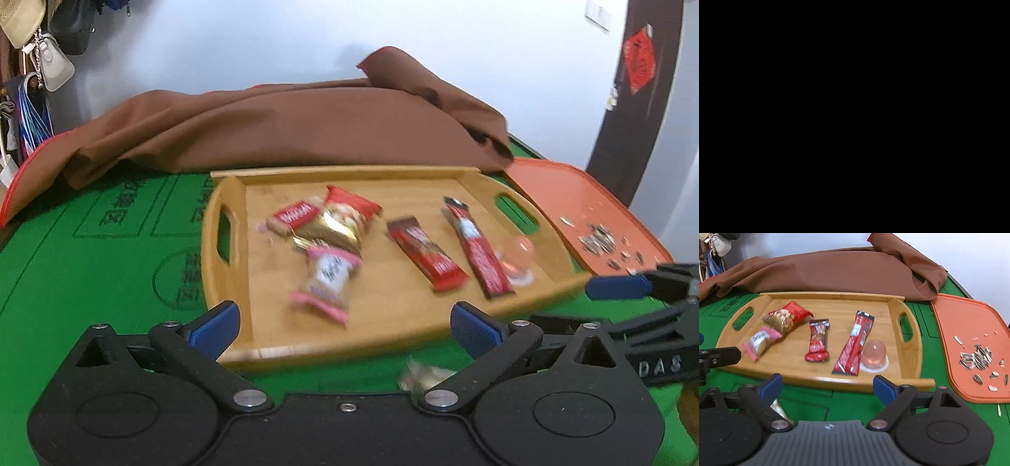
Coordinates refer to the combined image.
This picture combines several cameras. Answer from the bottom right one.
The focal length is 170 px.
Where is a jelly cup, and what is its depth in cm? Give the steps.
Position in the image: (874, 357)
Opposite edges: (873, 373), (877, 339)
Size in the image = sqrt((877 - 873)**2 + (373 - 339)**2) = 34 px
True size ~ 4.9 cm
Distance = focal length * true size / size in the image = 170 * 4.9 / 34 = 24.5 cm
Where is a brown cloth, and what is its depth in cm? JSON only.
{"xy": [832, 270], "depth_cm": 45.3}
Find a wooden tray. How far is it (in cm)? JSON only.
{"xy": [911, 317], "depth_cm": 27.9}
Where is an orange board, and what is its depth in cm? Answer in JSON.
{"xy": [968, 331], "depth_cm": 29.3}
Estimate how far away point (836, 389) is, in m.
0.222
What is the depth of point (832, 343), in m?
0.286
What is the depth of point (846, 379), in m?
0.207
